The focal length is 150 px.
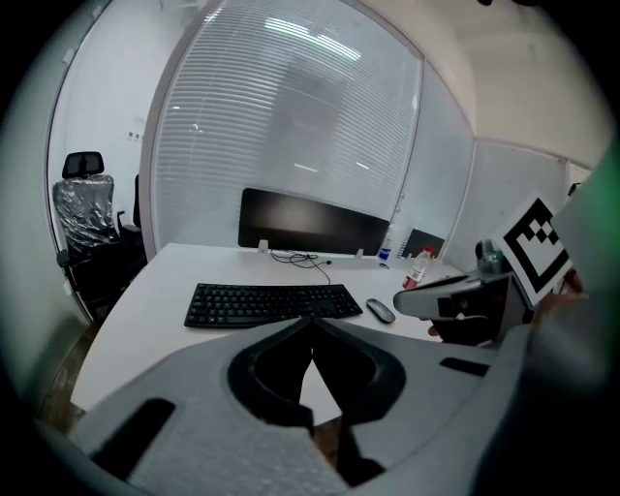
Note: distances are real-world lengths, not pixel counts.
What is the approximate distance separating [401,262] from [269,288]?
39.42 inches

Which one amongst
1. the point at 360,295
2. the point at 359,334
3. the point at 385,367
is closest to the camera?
the point at 385,367

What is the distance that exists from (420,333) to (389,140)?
0.910m

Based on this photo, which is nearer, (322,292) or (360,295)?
(322,292)

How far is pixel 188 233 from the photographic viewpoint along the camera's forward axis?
1.630 ft

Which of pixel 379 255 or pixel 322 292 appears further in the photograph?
pixel 379 255

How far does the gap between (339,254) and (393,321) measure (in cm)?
48.3

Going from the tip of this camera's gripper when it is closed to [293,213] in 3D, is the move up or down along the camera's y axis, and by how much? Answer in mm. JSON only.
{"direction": "up", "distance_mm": 195}

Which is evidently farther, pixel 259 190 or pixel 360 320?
pixel 259 190

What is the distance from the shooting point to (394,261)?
3.181 feet

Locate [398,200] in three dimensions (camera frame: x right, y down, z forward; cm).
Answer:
(55.5, -30.3, 81.9)

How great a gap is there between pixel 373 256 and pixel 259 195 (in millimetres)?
746

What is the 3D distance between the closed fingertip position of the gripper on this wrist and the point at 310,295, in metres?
0.305

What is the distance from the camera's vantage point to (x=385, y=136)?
2.042 feet

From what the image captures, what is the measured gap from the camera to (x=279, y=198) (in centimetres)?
54.3

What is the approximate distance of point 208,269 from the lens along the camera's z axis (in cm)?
41.1

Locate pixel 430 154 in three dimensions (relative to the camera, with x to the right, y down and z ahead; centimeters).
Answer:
(85.0, -66.4, 75.9)

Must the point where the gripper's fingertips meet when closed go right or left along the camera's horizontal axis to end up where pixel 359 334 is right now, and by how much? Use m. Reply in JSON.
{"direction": "right", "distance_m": 0.021}

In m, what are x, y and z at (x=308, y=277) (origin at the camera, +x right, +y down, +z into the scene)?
(-0.007, 0.108, 0.526)

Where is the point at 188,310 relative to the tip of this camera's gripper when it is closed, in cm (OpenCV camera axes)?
(-26.8, 8.0, 13.5)

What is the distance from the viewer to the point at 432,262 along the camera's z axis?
1199 mm

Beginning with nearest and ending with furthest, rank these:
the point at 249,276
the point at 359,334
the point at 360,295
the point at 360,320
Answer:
the point at 359,334
the point at 360,320
the point at 249,276
the point at 360,295

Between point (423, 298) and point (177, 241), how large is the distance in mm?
766

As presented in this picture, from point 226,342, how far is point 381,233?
909mm

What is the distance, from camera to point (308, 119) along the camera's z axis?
0.488 m

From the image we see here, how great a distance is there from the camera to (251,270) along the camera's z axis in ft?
1.554

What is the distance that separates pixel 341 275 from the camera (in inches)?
23.58
